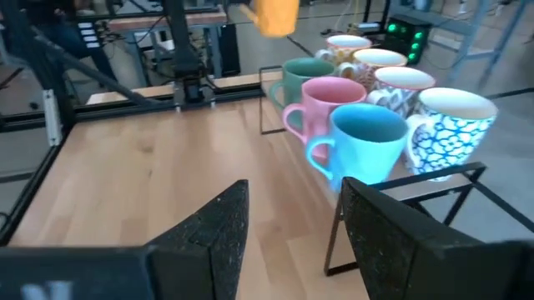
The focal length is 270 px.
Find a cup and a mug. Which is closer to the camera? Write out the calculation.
Cup: pixel (329, 92), depth ≈ 40.2 cm
Mug: pixel (442, 145), depth ≈ 32.7 cm
Compare the depths: 32.7 < 40.2
Closer: mug
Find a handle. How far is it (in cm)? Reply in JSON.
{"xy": [319, 140], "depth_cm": 31.1}
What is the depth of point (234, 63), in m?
2.726
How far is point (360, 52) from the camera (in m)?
0.477
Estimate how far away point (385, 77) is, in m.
0.394
